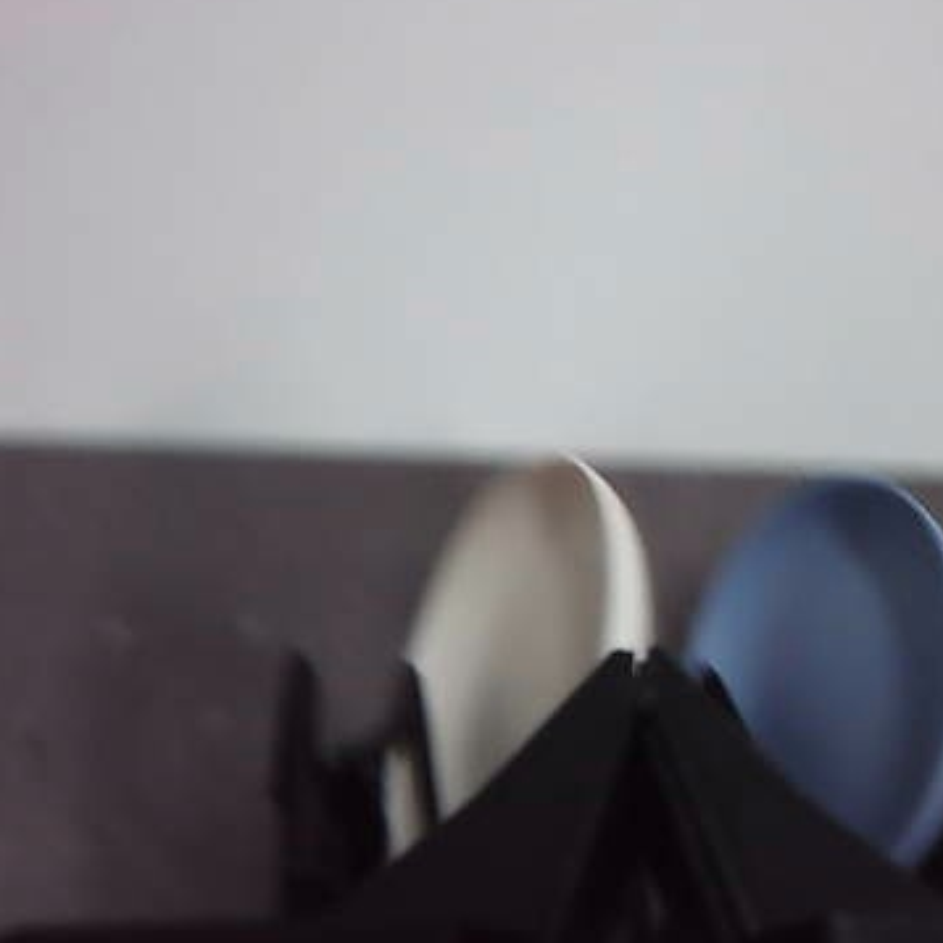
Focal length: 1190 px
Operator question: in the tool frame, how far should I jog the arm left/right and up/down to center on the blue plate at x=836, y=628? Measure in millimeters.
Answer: right: 85; down: 184
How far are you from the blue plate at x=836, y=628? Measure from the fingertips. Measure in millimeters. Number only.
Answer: 406
